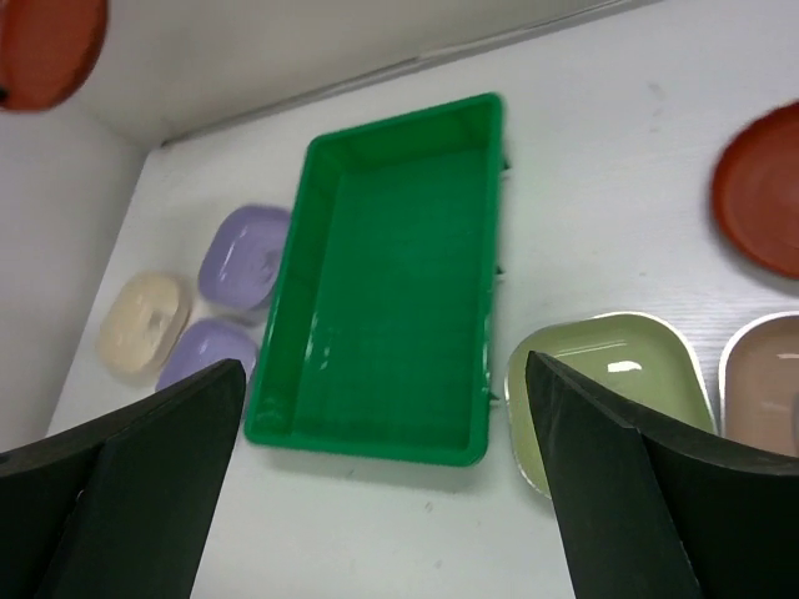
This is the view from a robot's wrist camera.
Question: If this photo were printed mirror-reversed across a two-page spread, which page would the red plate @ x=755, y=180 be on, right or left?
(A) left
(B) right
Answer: (A) left

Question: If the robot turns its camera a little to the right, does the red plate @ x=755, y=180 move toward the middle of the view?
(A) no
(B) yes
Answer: (B) yes

